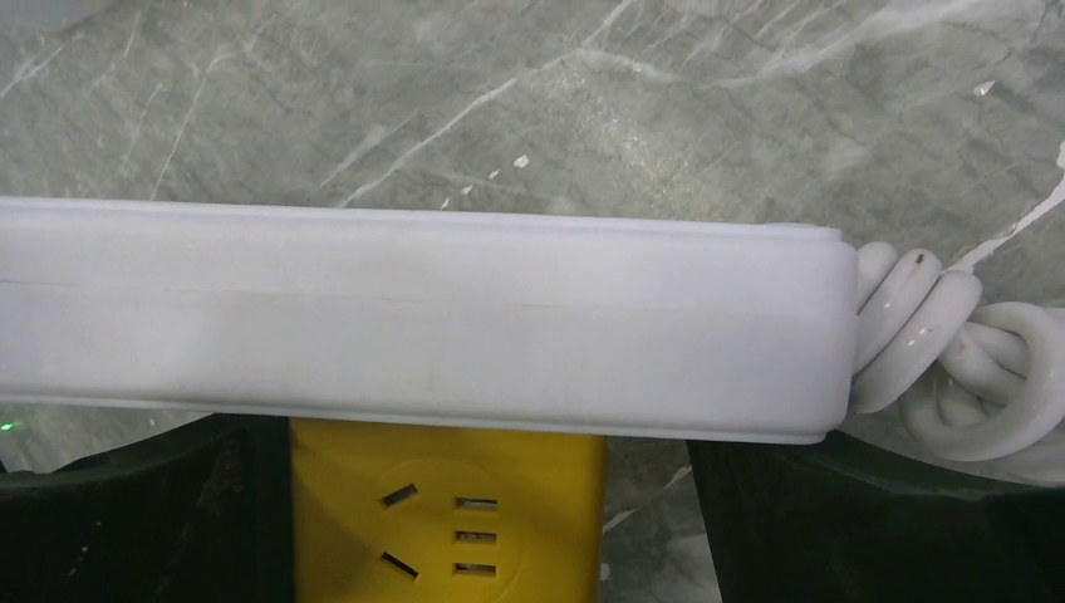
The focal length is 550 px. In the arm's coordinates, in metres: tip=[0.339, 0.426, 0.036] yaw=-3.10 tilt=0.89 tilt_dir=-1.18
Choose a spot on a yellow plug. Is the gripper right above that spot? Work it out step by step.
Yellow plug: at (448, 514)
Where the gripper would land: (521, 367)
Gap right in the image ~ 0.012 m (measured parallel to the ground, though from here the point appears left of the landing spot)
Gap up in the image ~ -0.016 m
Image right, in the arm's axes = (cos(yaw), sin(yaw)) = (cos(-3.10), sin(-3.10)) = (-0.999, -0.042)
Image up, in the arm's axes = (-sin(yaw), cos(yaw)) = (0.042, -0.999)
Move = gap right * image right + gap up * image up = 0.012 * (-0.999, -0.042) + (-0.016) * (0.042, -0.999) = (-0.013, 0.015) m
Goal = tip + move = (0.339, 0.426) + (-0.013, 0.015) = (0.326, 0.441) m
Length of the move = sqrt((-0.013)**2 + 0.015**2) = 0.01985 m
Lined up (within 0.02 m)? 0.01985 < 0.02, so yes
